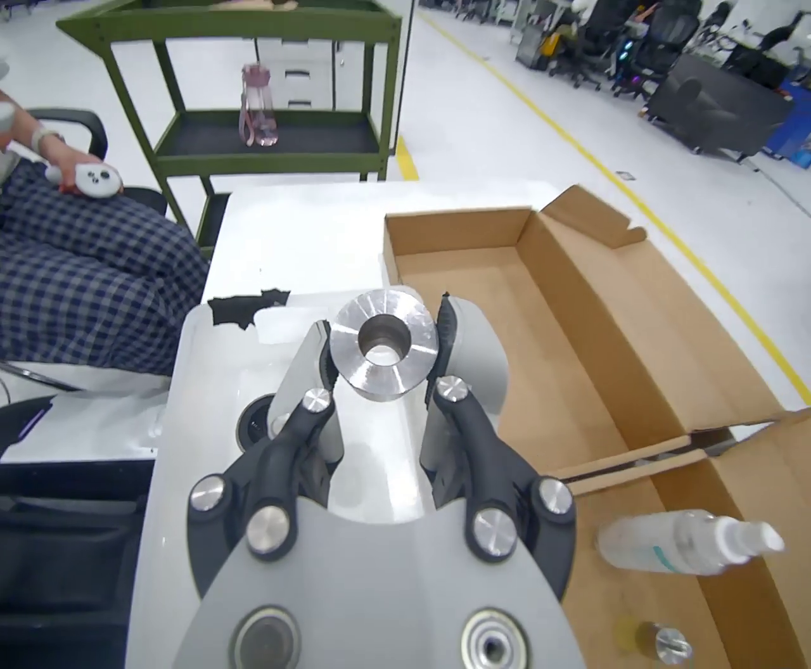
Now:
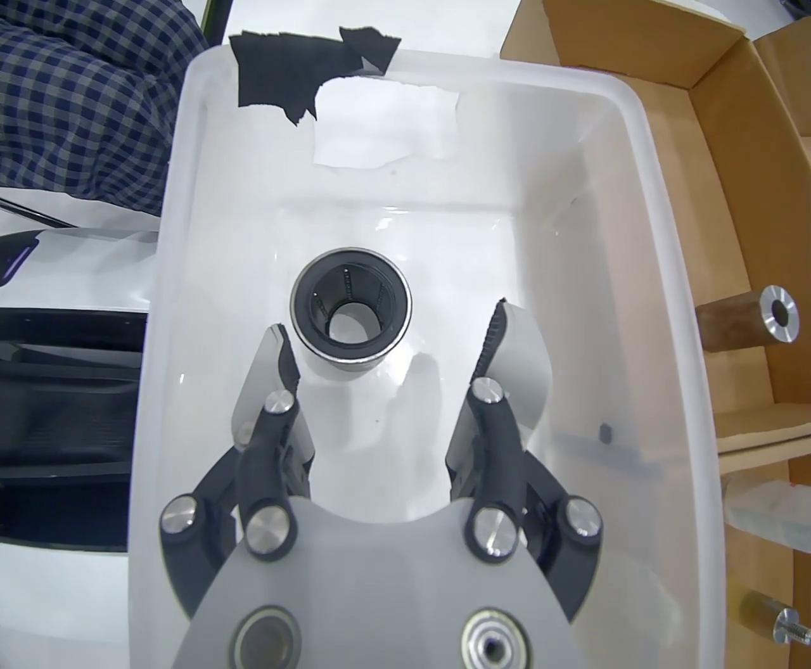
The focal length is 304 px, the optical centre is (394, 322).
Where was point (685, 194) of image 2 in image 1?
[517, 315]
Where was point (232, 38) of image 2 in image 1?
[208, 301]
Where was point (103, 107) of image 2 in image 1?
[124, 306]
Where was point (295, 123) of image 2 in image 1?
[244, 329]
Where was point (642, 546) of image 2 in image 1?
hidden
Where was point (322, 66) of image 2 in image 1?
[254, 306]
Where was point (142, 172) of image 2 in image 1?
[149, 345]
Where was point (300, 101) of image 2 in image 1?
[245, 319]
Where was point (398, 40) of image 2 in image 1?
[288, 292]
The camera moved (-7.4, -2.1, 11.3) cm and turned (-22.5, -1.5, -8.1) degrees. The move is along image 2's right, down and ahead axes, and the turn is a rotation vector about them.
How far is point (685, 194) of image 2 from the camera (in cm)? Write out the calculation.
Match in image 1: (517, 315)
Lens distortion: too large to triangulate
Estimated depth ≈ 23.9 cm
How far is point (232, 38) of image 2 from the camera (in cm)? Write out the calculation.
Match in image 1: (208, 301)
Lens distortion: too large to triangulate
Estimated depth ≈ 11.0 cm
